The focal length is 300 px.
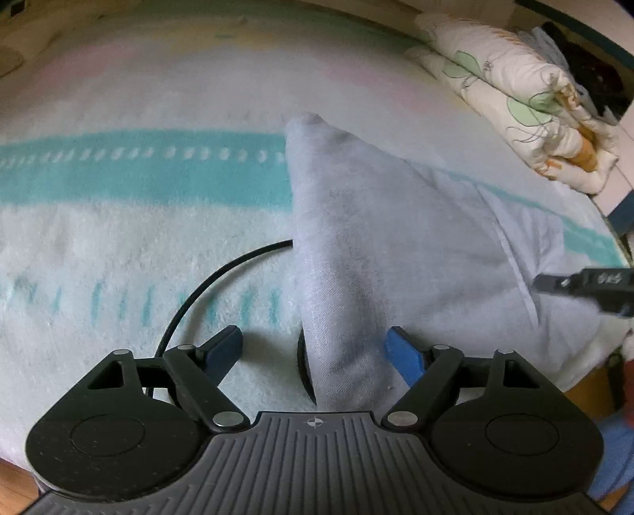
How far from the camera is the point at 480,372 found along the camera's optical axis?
0.085 m

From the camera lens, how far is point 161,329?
0.151 meters

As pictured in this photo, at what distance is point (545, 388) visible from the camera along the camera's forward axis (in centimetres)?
6.1

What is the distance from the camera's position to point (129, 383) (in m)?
0.065

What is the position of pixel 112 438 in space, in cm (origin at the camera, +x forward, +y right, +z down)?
(4.3, -4.5, 3.7)

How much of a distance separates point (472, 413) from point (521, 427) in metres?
0.013

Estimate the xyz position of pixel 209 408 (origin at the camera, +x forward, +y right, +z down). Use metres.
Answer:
(0.062, -0.028, 0.034)

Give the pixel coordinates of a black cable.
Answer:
[206,285]

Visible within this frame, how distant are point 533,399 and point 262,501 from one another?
0.068 meters

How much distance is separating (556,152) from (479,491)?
74.1cm

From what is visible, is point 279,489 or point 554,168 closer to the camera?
point 279,489

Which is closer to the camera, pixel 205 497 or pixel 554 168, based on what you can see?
pixel 205 497

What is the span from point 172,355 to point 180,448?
0.159 ft

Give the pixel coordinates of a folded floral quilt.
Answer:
(515, 99)

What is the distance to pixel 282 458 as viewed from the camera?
0.048 metres

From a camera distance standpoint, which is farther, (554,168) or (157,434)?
(554,168)

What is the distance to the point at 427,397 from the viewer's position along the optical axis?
6.8 cm

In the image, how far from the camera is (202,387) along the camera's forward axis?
0.071 m

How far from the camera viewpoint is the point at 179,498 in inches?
1.35
